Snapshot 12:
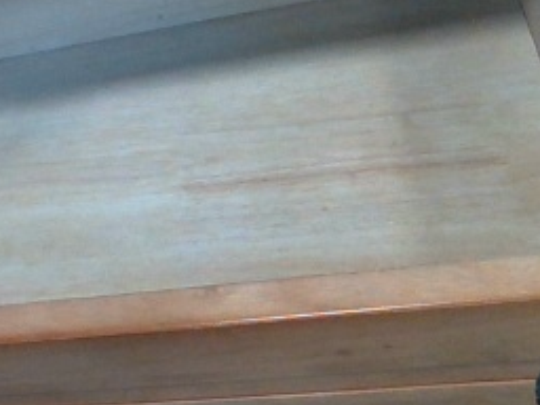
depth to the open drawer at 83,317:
0.237 metres
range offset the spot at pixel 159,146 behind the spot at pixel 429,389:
0.179 metres
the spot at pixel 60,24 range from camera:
0.489 metres
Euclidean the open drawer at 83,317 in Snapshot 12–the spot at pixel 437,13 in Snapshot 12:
0.293 metres
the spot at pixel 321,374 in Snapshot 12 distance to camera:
0.246 metres
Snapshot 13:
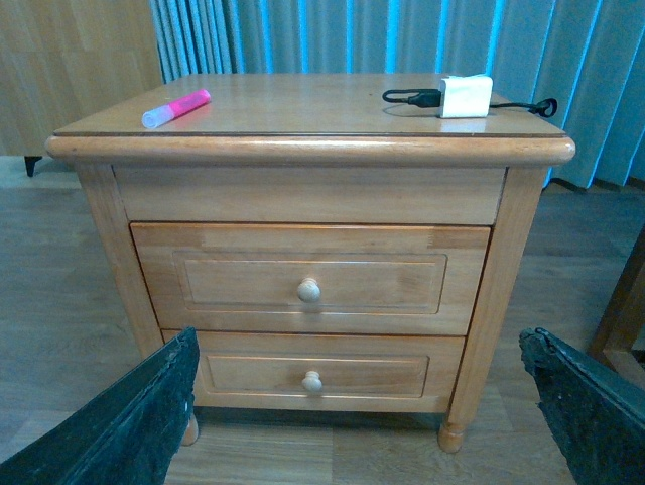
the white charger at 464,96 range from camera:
0.394 metres
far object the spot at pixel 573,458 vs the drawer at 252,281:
The drawer at 252,281
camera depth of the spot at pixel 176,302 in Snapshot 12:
0.235 metres
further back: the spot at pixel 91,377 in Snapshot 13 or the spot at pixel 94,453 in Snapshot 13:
The spot at pixel 91,377 in Snapshot 13
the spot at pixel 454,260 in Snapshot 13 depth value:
0.430 metres
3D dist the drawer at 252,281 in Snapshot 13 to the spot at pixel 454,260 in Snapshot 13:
0.222 metres
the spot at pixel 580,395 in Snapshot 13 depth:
0.081 metres
